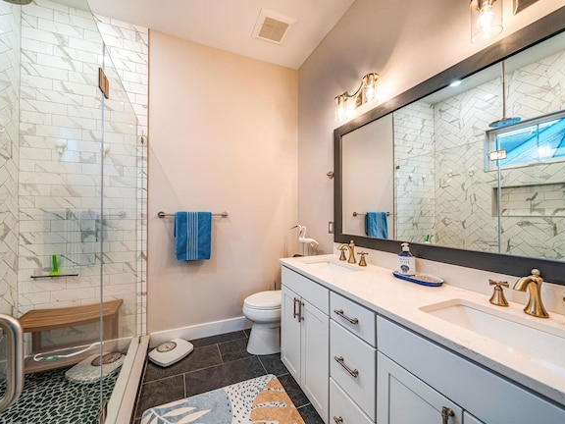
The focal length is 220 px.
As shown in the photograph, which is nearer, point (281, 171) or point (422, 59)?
point (422, 59)

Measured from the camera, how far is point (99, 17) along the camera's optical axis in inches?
68.9

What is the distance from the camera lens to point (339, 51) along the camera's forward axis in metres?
1.91

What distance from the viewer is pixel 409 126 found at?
1400 mm

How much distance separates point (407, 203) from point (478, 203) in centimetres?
37

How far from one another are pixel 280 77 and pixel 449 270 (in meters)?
2.37

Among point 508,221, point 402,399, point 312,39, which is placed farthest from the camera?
point 312,39

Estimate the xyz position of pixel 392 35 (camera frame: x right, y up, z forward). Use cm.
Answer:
(69, 112, 146)

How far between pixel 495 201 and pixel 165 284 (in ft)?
7.62

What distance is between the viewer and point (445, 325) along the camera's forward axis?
0.73 m

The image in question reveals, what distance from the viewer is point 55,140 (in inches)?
56.3

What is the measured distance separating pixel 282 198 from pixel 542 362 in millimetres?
2070

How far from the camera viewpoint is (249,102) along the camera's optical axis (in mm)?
2308

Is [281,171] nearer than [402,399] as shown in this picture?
No

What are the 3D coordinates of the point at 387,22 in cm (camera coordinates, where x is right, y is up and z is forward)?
(68, 124, 149)

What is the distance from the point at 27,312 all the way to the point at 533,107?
2.79 meters

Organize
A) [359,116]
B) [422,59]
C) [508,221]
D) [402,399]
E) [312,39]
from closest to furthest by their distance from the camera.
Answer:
1. [402,399]
2. [508,221]
3. [422,59]
4. [359,116]
5. [312,39]

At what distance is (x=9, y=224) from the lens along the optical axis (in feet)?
4.19

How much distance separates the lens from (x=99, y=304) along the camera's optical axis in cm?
140

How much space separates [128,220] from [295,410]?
1.81m

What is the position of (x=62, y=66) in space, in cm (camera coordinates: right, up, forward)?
(-150, 98, 142)

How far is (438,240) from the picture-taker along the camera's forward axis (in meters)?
1.22

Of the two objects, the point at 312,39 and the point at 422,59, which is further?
the point at 312,39
